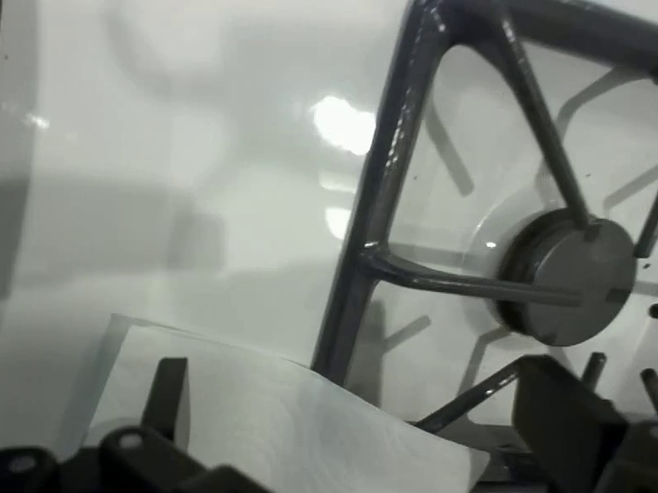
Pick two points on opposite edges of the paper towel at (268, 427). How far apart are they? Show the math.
Actual span ≈ 16.5 cm
Opposite edges: (108, 376), (468, 492)
Apparent span = √((468 − 108)² + (492 − 376)²) = 378 px
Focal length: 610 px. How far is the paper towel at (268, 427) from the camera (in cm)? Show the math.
Depth = focal length × actual span / apparent span = 610 × 16.5 / 378 = 26.6 cm
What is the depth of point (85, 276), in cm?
24.1
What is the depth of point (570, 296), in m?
0.298
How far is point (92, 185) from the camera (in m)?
0.229
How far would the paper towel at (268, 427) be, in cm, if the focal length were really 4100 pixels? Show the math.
Depth = focal length × actual span / apparent span = 4100 × 16.5 / 378 = 179.0 cm
